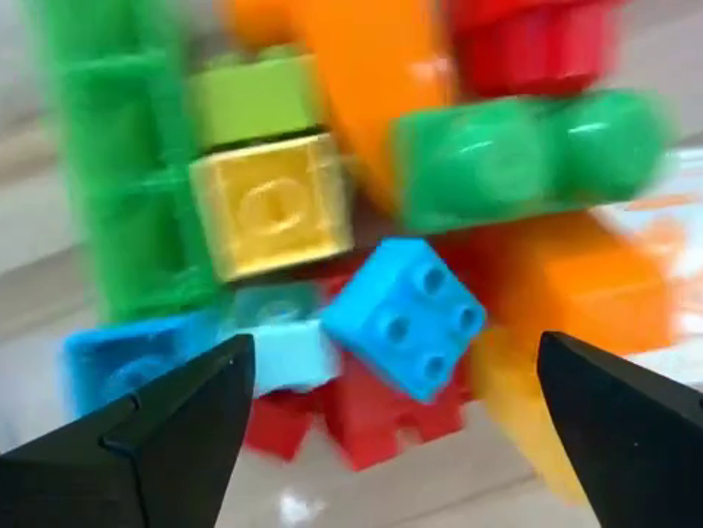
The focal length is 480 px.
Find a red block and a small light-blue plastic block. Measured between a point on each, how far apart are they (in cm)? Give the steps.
Red block: pixel (533, 46), depth ≈ 11.8 cm
Small light-blue plastic block: pixel (406, 317), depth ≈ 12.4 cm
Difference across the image ≈ 7.6 cm
Depth difference = 12.4 - 11.8 = 0.6 cm
Distance = √(difference across the image² + depth difference²) = √(7.6² + 0.6²) = 7.6 cm
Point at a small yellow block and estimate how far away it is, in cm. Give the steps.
Position in the image: (270, 185)
Edge pixels: (205, 221), (342, 188)
Span in pixels = √((342 - 205)² + (221 - 188)²) = 141 px
True span ≈ 3.8 cm
Distance from the camera = focal length × true span / span in pixels = 480 × 3.8 / 141 = 12.9 cm
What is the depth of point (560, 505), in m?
0.22
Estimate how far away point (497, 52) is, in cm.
12.6
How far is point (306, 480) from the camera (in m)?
0.20
